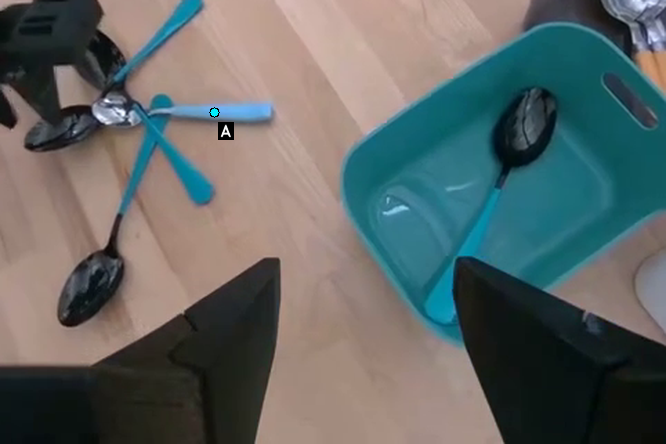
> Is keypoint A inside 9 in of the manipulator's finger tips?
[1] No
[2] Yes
1
